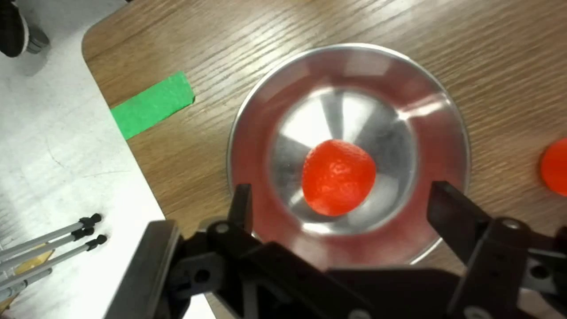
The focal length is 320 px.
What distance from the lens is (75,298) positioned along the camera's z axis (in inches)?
41.03

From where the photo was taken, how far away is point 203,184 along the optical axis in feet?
0.748

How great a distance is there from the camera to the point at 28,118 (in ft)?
3.283

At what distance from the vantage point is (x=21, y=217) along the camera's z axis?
40.74 inches

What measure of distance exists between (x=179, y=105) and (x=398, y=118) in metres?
0.146

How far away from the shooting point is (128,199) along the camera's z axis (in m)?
0.987

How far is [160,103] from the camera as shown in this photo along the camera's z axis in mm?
226

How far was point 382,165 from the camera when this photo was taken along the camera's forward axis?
209 mm

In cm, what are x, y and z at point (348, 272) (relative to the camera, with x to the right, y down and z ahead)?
(1.9, 3.3, 9.6)

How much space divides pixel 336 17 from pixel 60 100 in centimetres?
105.6

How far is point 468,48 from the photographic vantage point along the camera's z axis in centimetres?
20.0

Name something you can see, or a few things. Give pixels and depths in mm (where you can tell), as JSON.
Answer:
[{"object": "plate", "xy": [390, 129], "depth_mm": 206}, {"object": "ball", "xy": [338, 177]}]

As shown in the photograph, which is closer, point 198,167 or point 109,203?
point 198,167

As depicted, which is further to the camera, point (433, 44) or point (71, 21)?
point (71, 21)

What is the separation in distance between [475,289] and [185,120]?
0.196 meters

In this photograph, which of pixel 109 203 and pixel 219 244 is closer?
pixel 219 244

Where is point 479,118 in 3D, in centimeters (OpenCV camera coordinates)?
(12.1, -2.6, 20.2)

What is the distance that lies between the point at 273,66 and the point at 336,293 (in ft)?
0.554
